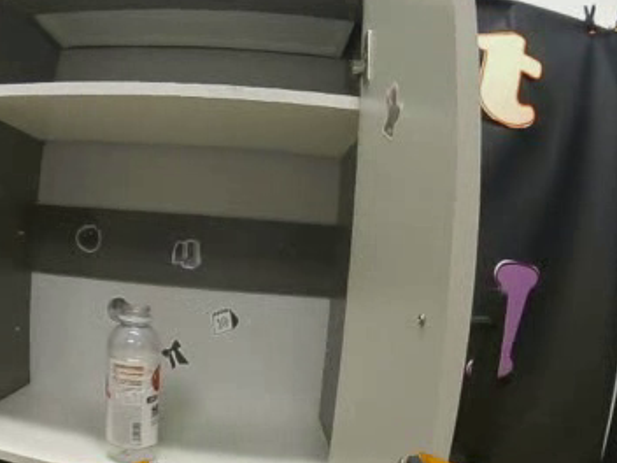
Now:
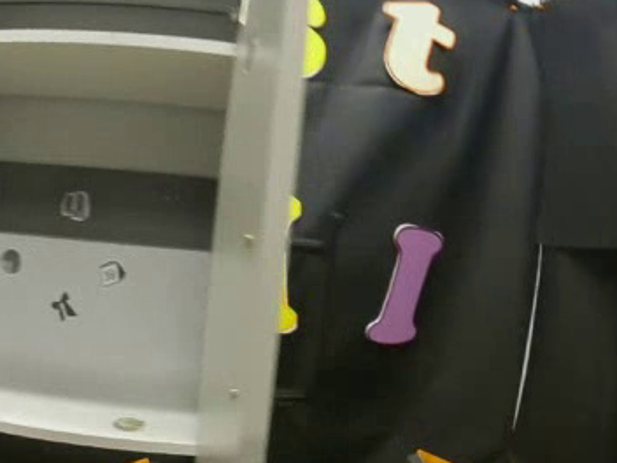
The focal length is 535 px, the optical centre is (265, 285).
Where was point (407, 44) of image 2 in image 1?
[498, 77]
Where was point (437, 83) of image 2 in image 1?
[528, 115]
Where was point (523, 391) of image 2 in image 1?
[611, 420]
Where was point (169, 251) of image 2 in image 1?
[285, 298]
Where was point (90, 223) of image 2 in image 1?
[201, 271]
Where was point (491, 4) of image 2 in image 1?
[570, 30]
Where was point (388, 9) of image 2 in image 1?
[479, 42]
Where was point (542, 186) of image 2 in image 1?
out of view
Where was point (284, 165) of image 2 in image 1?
[458, 247]
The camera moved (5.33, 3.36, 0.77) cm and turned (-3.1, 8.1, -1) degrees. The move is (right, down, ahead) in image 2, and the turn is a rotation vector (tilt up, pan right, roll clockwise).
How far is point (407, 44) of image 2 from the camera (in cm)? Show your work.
Same point in image 1: (498, 77)
Lens distortion: too large to triangulate
Depth by eye ≈ 100.4 cm
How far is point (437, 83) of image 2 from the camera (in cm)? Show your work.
Same point in image 1: (528, 115)
Lens distortion: too large to triangulate
Depth by eye ≈ 102.9 cm
